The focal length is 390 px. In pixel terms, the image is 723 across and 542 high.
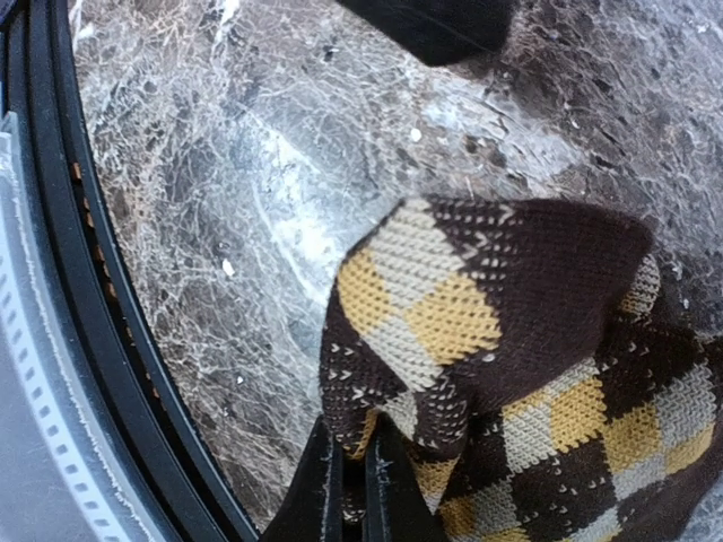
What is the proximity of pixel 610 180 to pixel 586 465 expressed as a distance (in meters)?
0.066

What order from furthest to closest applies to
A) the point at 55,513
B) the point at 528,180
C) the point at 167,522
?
1. the point at 55,513
2. the point at 167,522
3. the point at 528,180

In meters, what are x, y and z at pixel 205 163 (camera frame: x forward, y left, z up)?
(0.112, 0.046, 0.033)

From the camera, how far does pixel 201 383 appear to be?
0.117m

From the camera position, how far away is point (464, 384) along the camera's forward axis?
64 mm

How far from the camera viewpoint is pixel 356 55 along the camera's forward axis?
9.6 cm

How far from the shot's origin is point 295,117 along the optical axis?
0.102m

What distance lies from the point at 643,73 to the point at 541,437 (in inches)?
3.69

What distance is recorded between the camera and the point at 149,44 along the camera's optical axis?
11.9 centimetres

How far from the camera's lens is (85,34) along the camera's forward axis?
0.134 m

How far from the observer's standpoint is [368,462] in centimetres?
6.8

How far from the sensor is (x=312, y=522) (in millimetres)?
51

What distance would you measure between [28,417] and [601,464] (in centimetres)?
25.9

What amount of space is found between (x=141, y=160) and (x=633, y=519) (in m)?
0.183

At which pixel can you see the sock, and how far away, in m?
[507,340], 0.059 m

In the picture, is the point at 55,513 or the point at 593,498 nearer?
the point at 593,498

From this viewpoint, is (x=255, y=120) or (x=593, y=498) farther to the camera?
(x=255, y=120)

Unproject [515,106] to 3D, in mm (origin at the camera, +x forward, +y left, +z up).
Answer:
(84, -41, 40)
